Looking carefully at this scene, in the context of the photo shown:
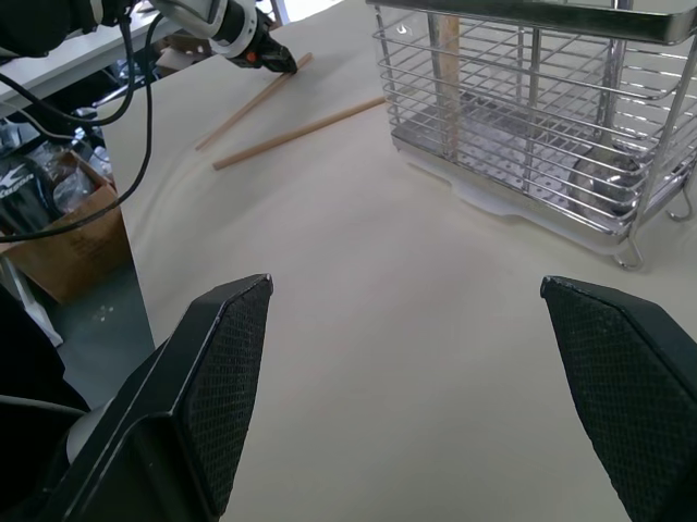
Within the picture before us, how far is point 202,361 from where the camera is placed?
6.2 cm

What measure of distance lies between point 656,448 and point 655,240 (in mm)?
257

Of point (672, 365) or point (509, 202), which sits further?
point (509, 202)

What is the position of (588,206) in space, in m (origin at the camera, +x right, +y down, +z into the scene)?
(0.146, -0.032, 0.253)

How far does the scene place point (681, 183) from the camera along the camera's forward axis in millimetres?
261

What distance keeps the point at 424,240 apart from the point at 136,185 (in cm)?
33.1

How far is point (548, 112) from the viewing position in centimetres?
23.4

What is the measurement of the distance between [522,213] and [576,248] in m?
0.042

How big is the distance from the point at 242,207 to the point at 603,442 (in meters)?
0.369

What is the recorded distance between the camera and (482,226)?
31.1cm

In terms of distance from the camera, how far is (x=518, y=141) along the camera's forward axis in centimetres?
28.6

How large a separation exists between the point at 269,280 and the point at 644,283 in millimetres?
243

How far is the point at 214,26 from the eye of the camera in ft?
1.485

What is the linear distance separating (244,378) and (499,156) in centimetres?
27.2

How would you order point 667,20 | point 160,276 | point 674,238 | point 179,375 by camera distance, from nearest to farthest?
point 179,375 → point 667,20 → point 674,238 → point 160,276

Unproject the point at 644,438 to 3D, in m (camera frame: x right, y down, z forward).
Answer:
(0.046, 0.027, 0.065)

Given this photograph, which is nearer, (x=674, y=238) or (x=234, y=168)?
(x=674, y=238)

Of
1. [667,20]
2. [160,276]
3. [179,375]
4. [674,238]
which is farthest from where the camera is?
[160,276]

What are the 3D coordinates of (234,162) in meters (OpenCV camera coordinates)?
(-0.117, -0.106, 0.465)

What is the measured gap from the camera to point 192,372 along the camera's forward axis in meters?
0.061

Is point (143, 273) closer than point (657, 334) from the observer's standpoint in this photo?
No

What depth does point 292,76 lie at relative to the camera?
57.3cm

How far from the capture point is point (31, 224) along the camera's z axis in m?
1.446
